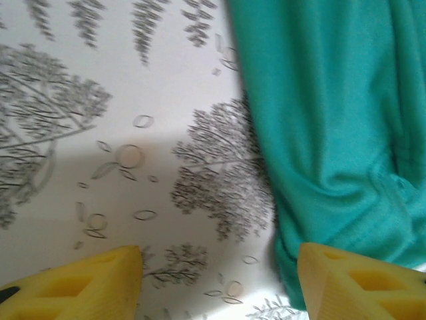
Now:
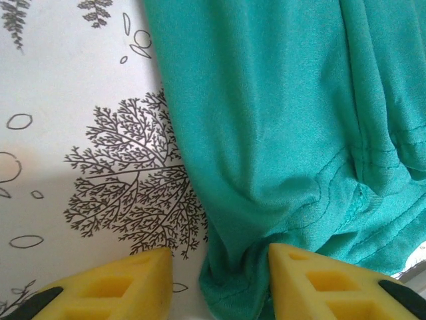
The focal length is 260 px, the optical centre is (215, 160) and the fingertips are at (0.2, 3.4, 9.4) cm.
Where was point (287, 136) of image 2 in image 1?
[346, 136]
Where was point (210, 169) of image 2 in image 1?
[285, 162]
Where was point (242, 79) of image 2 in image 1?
[314, 88]
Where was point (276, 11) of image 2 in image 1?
[339, 31]
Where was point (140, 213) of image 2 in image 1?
[225, 197]
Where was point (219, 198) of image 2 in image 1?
[292, 186]
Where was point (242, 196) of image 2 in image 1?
[311, 185]
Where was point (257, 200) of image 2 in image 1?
[323, 189]
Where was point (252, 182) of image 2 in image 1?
[319, 174]
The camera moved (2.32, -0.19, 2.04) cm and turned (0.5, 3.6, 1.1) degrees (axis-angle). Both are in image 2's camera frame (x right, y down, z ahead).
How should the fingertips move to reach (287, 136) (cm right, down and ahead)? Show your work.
In image 1: (346, 136)
Lens distortion: small
Corrected for the turn = (346, 136) rotated by (-0.5, -3.6, -1.1) degrees = (326, 137)
Disparity in x = 326 - 287 = 39 px
Pixels from centre = 326 - 215 = 111 px
Depth = (focal length · move right - pixels from centre · move ahead) / disparity = (260 · 2.32 - 111 · 2.04) / 39 = (603.2 - 226.44) / 39 = 376.76 / 39 = 9.7 cm
Right of the camera = (x - centre x) · depth / focal length = (287 - 215) · 9.7 / 260 = 2.7 cm
Down from the camera = (y - centre y) · depth / focal length = (136 - 160) · 9.7 / 260 = -0.9 cm
Offset = (right, down, depth) - fingertips = (2.7, -0.9, 9.7) - (0.2, 3.4, 9.4) = (2.5, -4.3, 0.3) cm
If I closed now, would that point be between the fingertips? no
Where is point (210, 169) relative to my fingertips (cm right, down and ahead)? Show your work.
In image 1: (285, 162)
Lens distortion: small
Corrected for the turn = (285, 162) rotated by (-0.5, -3.6, -1.1) degrees = (268, 163)
Disparity in x = 268 - 210 = 58 px
Pixels from centre = 268 - 215 = 53 px
Depth = (focal length · move right - pixels from centre · move ahead) / disparity = (260 · 2.32 - 53 · 2.04) / 58 = (603.2 - 108.12) / 58 = 495.08 / 58 = 8.5 cm
Right of the camera = (x - centre x) · depth / focal length = (210 - 215) · 8.5 / 260 = -0.2 cm
Down from the camera = (y - centre y) · depth / focal length = (169 - 160) · 8.5 / 260 = 0.3 cm
Offset = (right, down, depth) - fingertips = (-0.2, 0.3, 8.5) - (0.2, 3.4, 9.4) = (-0.4, -3.1, -0.9) cm
If I closed now, would that point be between the fingertips? no
